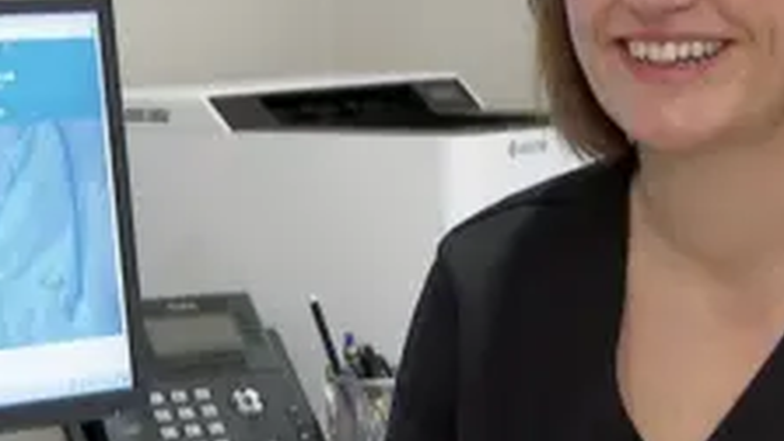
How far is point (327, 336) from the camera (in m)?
2.108
